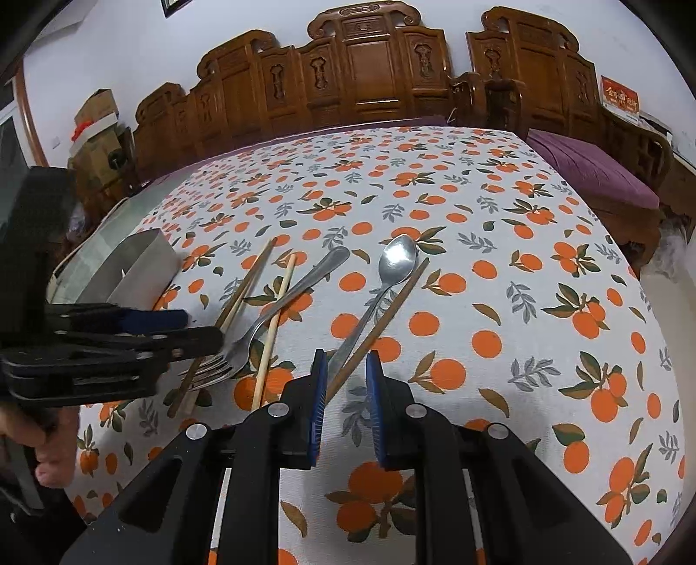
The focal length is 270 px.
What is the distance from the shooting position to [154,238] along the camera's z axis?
278 mm

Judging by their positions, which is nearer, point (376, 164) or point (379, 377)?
point (379, 377)

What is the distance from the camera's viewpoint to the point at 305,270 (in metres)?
0.237

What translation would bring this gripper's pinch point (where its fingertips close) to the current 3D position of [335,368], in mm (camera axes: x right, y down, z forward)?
(-8, 11, 38)

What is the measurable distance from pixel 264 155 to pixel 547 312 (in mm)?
620

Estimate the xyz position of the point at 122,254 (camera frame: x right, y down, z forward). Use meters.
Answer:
(-0.328, -0.058, 0.288)

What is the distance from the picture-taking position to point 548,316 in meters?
0.156

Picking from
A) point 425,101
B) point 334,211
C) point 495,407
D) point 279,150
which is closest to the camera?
point 495,407

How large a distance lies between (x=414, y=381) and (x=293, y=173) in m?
0.386

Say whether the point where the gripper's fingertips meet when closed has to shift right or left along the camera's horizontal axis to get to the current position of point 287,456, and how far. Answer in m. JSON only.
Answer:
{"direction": "left", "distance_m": 0.017}

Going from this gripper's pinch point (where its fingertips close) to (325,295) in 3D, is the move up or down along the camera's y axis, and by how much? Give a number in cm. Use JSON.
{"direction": "up", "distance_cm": 3.5}

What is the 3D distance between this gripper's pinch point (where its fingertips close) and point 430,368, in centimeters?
5.7

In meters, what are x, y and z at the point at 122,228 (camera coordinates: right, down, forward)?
(-0.613, -0.176, 0.526)

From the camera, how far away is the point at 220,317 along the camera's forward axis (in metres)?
0.214

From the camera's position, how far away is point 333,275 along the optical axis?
22.5 centimetres

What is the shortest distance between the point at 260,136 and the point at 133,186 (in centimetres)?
118.0

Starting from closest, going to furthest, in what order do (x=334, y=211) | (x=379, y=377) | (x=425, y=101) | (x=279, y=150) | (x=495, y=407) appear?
(x=379, y=377)
(x=495, y=407)
(x=334, y=211)
(x=279, y=150)
(x=425, y=101)

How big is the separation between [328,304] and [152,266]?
213 mm

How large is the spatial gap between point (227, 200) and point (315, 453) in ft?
1.430

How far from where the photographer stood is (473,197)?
0.898 feet

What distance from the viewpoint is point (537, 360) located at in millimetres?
138

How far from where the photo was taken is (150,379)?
0.088 meters

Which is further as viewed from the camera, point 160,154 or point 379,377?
point 160,154

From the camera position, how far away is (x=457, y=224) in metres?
0.243

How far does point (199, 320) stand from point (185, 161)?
1681 millimetres

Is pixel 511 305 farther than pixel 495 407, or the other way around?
pixel 511 305

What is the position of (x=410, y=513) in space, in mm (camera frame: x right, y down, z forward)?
(33, 112, 99)
